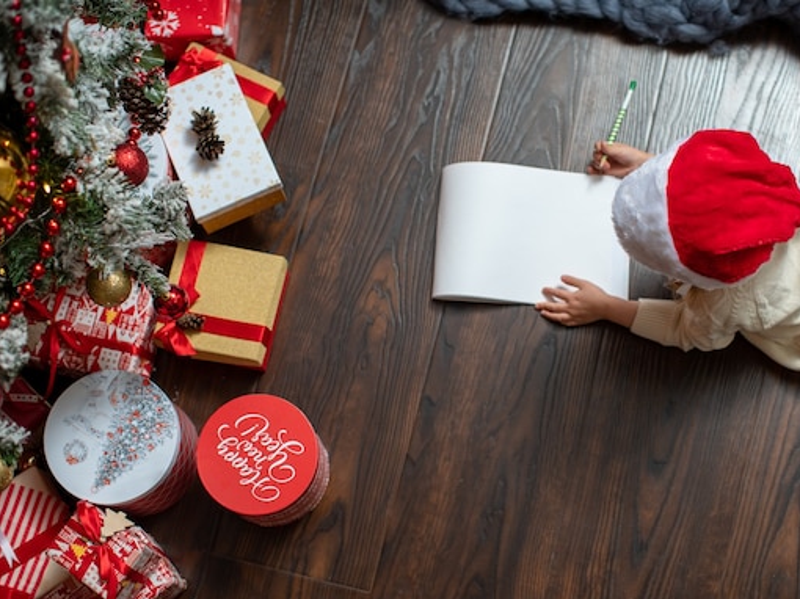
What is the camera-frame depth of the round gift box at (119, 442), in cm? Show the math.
Edges: (42, 442), (196, 442)
Physical size across the line of sight ≈ 19.0 cm
Size in the image = 196 - 42 = 154 px
Focal length ≈ 880 px
Depth = focal length · physical size / size in the image = 880 · 19.0 / 154 = 108.6 cm
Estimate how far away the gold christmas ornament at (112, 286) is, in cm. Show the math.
Edges: (85, 288), (132, 288)
Physical size across the line of sight ≈ 5.3 cm
Size in the image = 132 - 85 = 47 px
Depth = focal length · physical size / size in the image = 880 · 5.3 / 47 = 99.2 cm
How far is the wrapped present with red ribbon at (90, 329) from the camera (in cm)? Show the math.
Edges: (28, 328), (153, 328)
Physical size across the line of sight ≈ 15.6 cm
Size in the image = 153 - 28 = 125 px
Depth = focal length · physical size / size in the image = 880 · 15.6 / 125 = 109.8 cm
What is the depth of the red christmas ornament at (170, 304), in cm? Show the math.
Edges: (154, 302), (189, 302)
Physical size across the line of sight ≈ 4.4 cm
Size in the image = 189 - 154 = 35 px
Depth = focal length · physical size / size in the image = 880 · 4.4 / 35 = 110.6 cm
